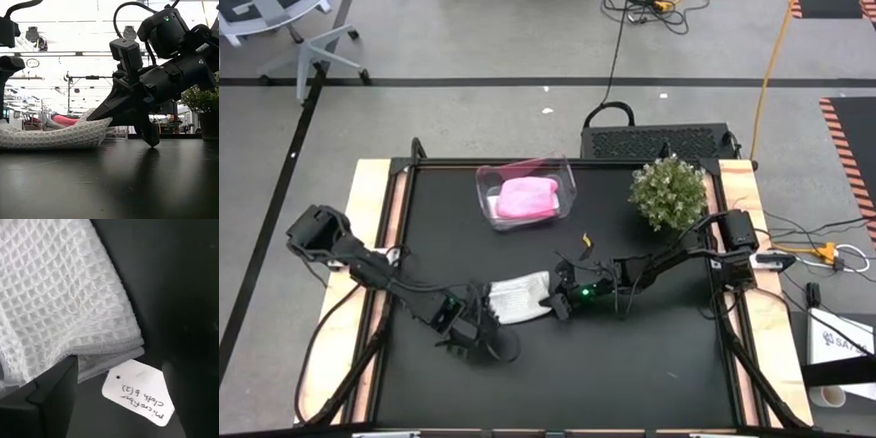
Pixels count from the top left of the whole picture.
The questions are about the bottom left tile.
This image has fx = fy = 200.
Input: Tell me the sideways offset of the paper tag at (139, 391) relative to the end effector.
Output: Maybe 0.6 inches right.
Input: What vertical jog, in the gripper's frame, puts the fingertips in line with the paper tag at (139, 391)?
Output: Moving 1.2 inches down aligns it.
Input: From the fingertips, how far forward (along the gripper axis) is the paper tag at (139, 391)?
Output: It's 0.7 inches.
